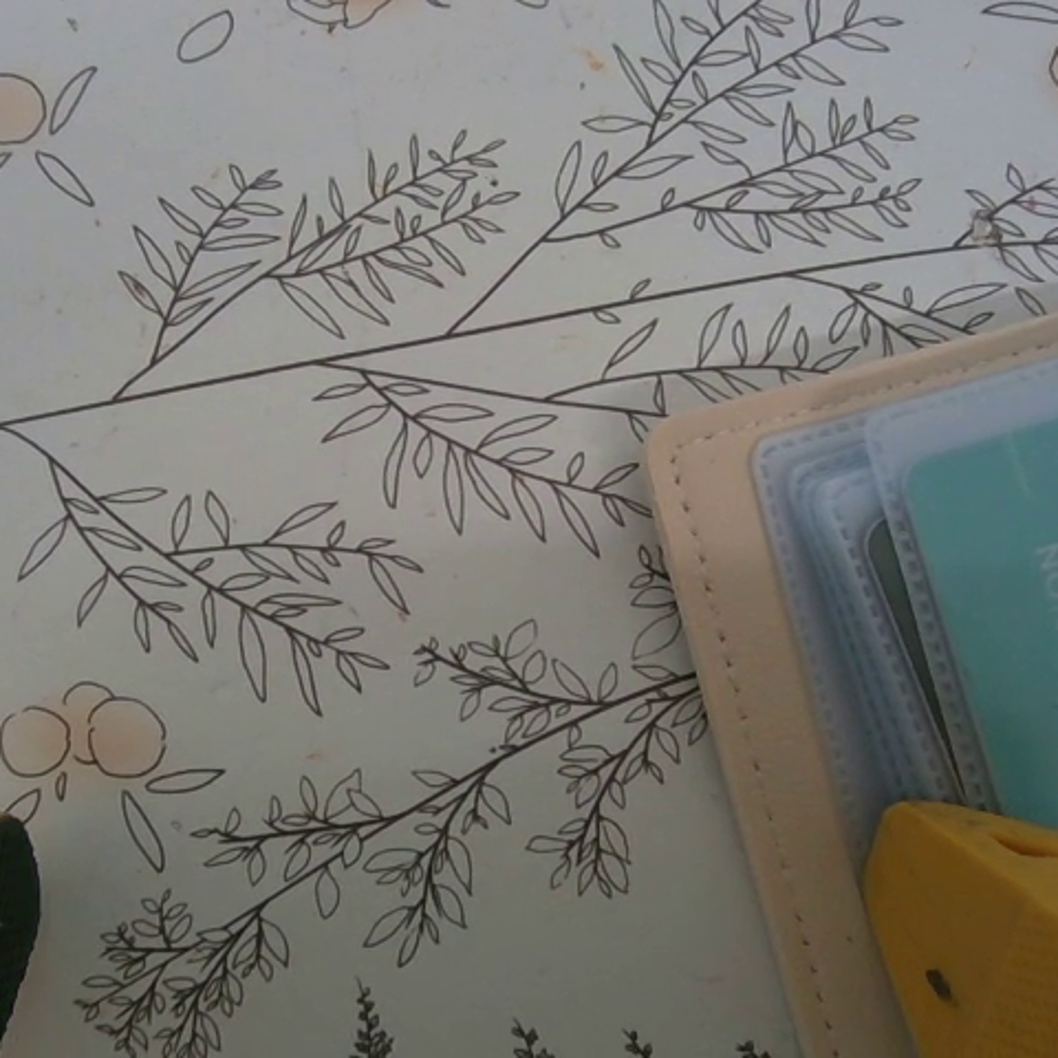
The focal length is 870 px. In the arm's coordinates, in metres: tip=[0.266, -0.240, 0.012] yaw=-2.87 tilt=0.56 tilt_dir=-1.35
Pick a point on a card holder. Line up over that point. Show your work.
Card holder: at (728, 616)
Where the gripper would land: (448, 840)
Error right in the picture ≈ 0.033 m
Error up in the picture ≈ 0.025 m
Picture right, in the arm's axes = (cos(yaw), sin(yaw)) = (cos(-2.87), sin(-2.87)) = (-0.963, -0.268)
Picture up, in the arm's axes = (-sin(yaw), cos(yaw)) = (0.268, -0.963)
Move = error right * picture right + error up * picture up = 0.033 * (-0.963, -0.268) + 0.025 * (0.268, -0.963) = (-0.025, -0.033) m
Goal = tip + move = (0.266, -0.240) + (-0.025, -0.033) = (0.241, -0.273) m
Length of the move = sqrt((-0.025)^2 + (-0.033)^2) = 0.041 m
Already lined up (within 0.02 m)? 0.041 >= 0.02, so no
